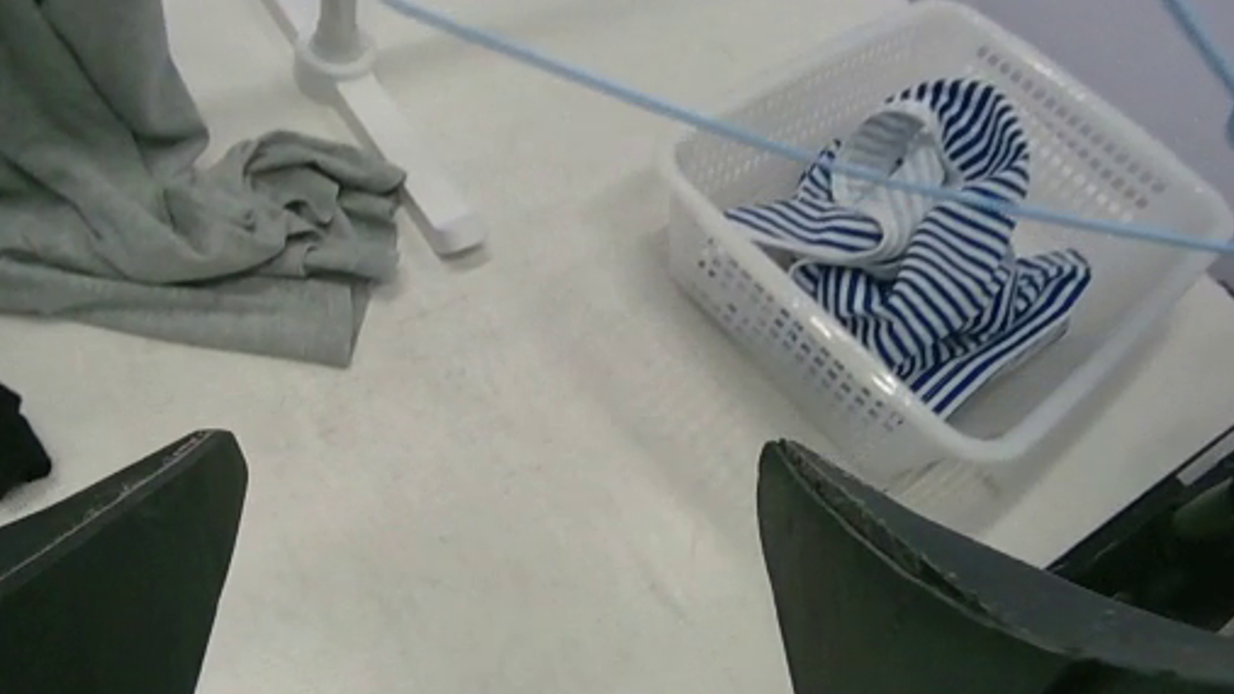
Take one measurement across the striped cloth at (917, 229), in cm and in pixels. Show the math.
Physical span ≈ 17.7 cm
Edge pixels: (853, 137), (1013, 367)
Span in the image = √((1013 - 853)² + (367 - 137)²) = 280 px
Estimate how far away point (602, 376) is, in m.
0.583
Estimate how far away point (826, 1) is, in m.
0.867
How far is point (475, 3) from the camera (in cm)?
76.0
